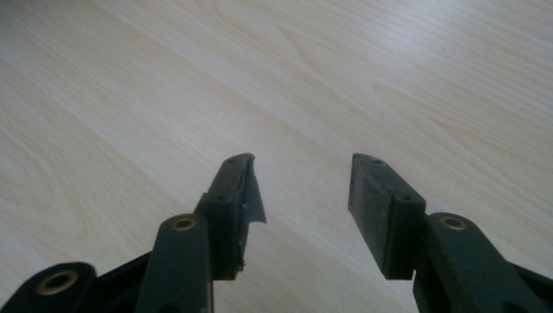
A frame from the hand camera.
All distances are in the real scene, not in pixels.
How far apart, point to point, are pixel (271, 155) and pixel (418, 257)?
12.0 centimetres
Distance of pixel (219, 252) relative to pixel (104, 232)?
Estimated: 12.2 centimetres.
Depth-wise, pixel (224, 254) or pixel (39, 93): which comes first?
Going with pixel (224, 254).
Which one is closer up, pixel (219, 252) or pixel (215, 25)?
I'd say pixel (219, 252).
Any idea how far pixel (215, 25) is from pixel (39, 93)?
Roughly 13.5 centimetres in a straight line.
the depth at pixel (104, 232)?
I'd say 16.2 centimetres.
What's the camera's distance to pixel (418, 257)?
Depth: 7.2 centimetres.
